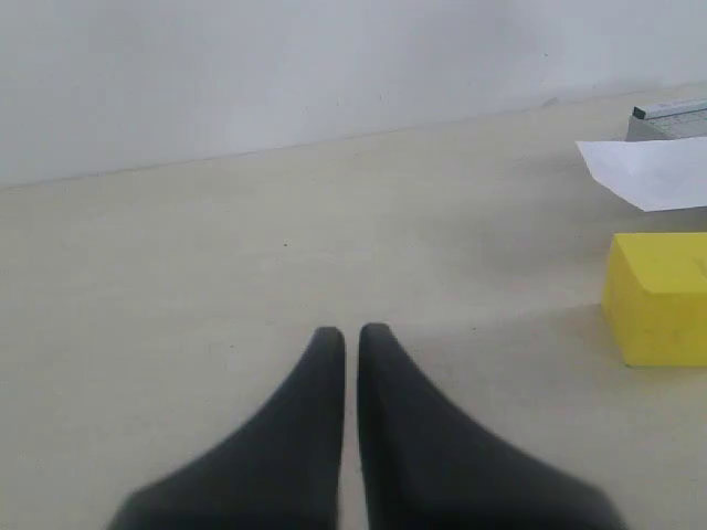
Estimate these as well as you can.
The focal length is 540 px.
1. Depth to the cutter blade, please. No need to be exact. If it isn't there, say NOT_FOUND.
NOT_FOUND
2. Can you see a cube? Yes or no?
yes
